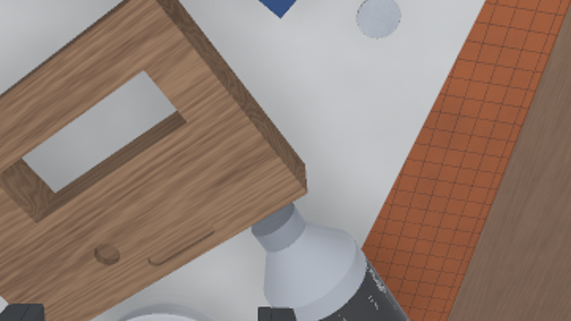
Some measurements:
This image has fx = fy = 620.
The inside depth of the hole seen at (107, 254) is 0.6 centimeters.
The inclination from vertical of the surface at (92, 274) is 90 deg.
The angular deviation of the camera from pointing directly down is 28 deg.
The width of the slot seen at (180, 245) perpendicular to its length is 0.9 centimeters.
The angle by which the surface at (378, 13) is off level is 0 deg.
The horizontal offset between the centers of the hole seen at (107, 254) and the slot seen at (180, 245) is 4.7 centimeters.
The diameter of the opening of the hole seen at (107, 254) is 1.6 centimeters.
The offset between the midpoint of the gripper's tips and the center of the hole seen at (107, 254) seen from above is 17.4 centimeters.
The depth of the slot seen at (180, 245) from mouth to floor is 0.4 centimeters.
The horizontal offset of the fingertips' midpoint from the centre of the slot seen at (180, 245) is 15.0 centimeters.
